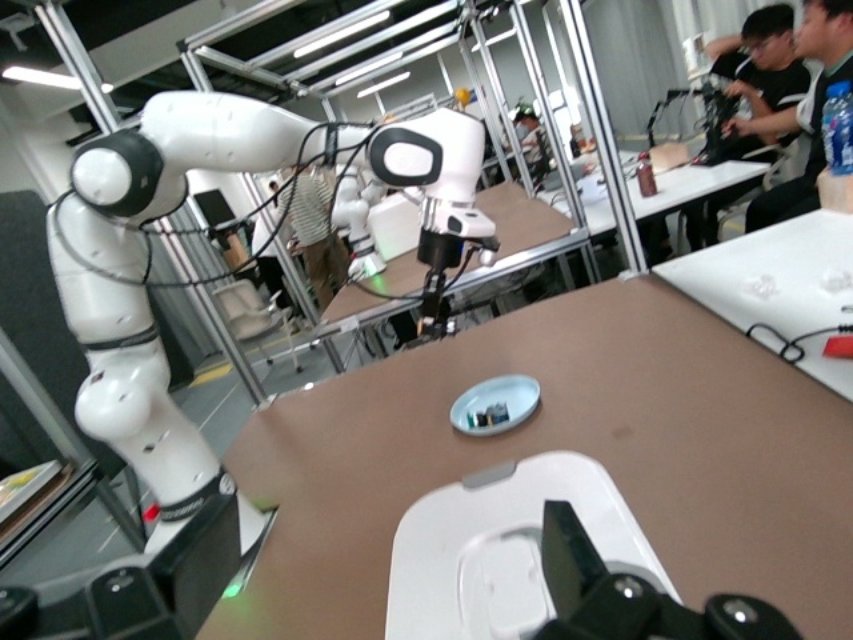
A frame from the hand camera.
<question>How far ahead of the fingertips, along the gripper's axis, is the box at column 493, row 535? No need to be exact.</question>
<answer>0.32 meters</answer>
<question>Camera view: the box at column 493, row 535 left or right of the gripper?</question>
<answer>right</answer>
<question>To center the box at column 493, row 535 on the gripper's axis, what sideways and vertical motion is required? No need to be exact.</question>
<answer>right 0.08 meters / down 0.19 meters</answer>
